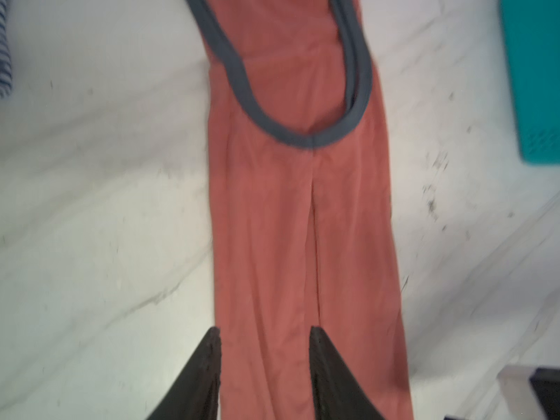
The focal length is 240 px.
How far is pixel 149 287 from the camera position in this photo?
0.787ft

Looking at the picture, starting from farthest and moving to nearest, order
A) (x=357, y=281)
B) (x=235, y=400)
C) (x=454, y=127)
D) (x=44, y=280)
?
(x=454, y=127)
(x=357, y=281)
(x=235, y=400)
(x=44, y=280)

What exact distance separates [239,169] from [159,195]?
9.0cm

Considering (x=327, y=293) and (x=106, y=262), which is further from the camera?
(x=327, y=293)

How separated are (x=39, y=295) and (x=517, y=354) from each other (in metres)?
0.622

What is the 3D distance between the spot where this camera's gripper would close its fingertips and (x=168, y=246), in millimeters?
191

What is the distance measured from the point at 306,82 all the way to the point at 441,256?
0.967 ft

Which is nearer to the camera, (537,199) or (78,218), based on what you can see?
(78,218)

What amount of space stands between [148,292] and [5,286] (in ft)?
0.399

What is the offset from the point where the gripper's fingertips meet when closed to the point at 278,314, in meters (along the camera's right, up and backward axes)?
(0.003, -0.063, -0.181)

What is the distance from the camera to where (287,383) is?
0.273 metres

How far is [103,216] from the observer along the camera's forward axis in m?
0.231

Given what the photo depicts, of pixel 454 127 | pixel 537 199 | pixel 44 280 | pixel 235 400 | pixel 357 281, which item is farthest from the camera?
pixel 537 199

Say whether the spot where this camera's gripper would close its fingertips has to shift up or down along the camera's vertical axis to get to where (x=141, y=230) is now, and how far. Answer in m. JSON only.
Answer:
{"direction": "up", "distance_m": 0.030}

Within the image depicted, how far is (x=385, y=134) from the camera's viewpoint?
13.03 inches

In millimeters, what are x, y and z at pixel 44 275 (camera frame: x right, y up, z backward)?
(-224, -58, -215)

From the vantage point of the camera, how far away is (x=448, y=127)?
36.8cm

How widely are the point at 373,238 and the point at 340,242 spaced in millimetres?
49

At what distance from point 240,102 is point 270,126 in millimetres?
43

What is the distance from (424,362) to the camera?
0.328 m

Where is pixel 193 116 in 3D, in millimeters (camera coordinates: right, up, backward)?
(-99, 99, -262)

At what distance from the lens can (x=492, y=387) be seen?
0.359 m

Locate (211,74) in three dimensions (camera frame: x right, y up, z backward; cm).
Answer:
(-8.1, 14.8, -27.1)

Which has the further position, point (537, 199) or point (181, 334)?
point (537, 199)

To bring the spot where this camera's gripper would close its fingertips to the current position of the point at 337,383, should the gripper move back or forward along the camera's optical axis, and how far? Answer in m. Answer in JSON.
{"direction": "back", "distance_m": 0.027}

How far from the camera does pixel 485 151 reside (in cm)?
38.6

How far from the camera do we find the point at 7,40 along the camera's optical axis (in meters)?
0.216
